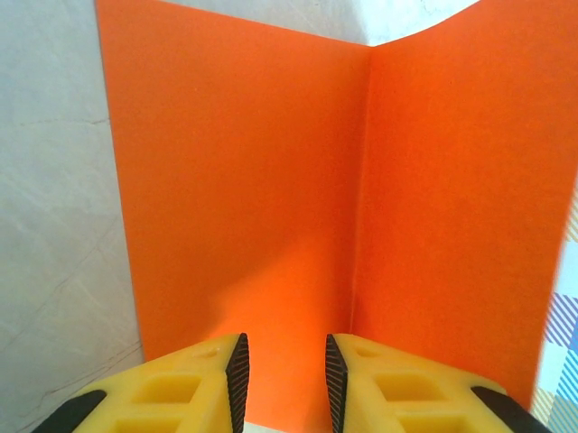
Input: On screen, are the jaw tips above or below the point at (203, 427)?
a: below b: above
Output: b
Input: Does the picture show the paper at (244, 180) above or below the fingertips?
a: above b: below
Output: a
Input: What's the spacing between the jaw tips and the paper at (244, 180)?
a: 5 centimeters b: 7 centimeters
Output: a
